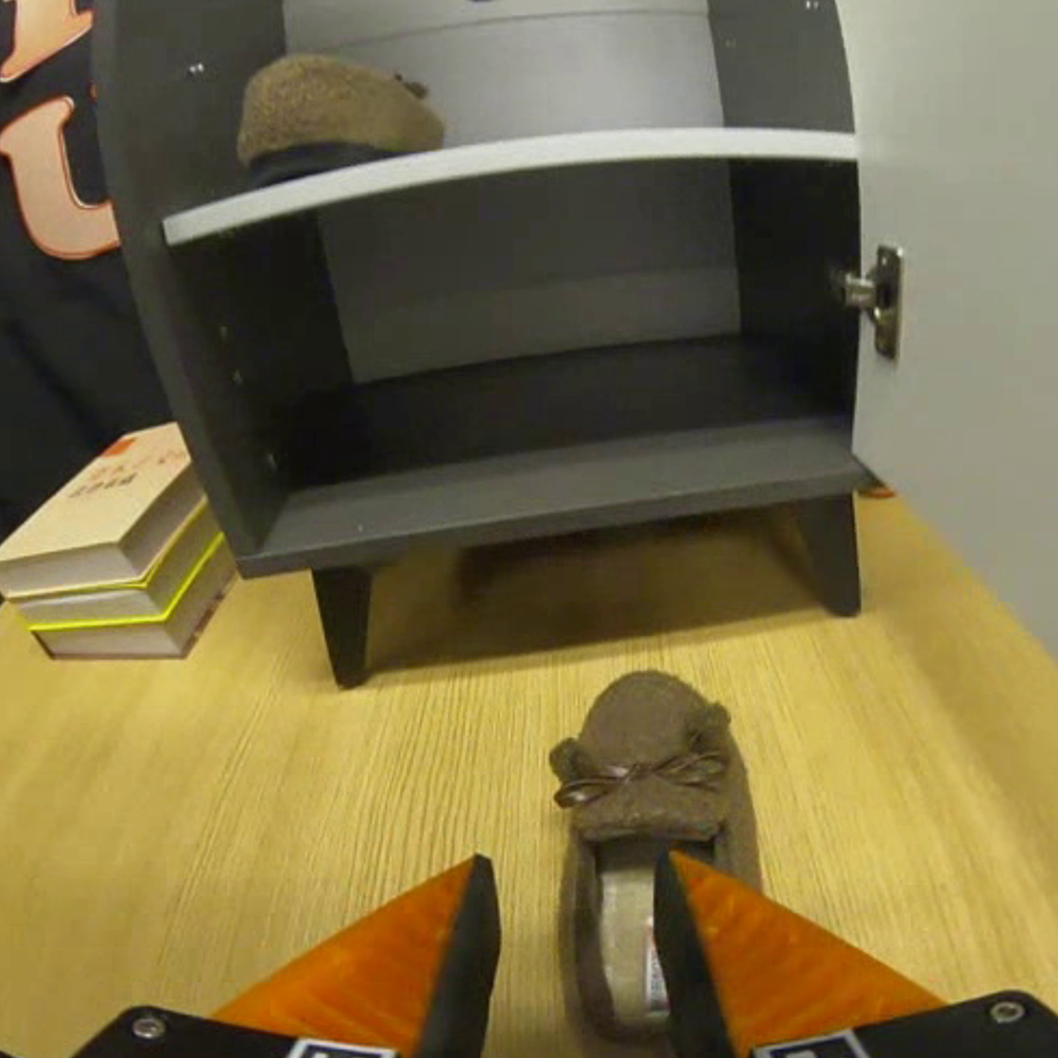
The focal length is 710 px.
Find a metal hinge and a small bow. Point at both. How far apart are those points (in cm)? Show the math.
Metal hinge: at (868, 293), depth ~ 28.6 cm
Small bow: at (695, 769), depth ~ 26.4 cm
Gap across the image ~ 25.5 cm
Depth gap = 28.6 - 26.4 = 2.2 cm
Straight-line distance = sqrt(gap across the image**2 + depth gap**2) = sqrt(25.5**2 + 2.2**2) = 25.6 cm
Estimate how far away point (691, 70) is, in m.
0.425
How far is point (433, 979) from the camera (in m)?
0.094
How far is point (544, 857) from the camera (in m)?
0.307
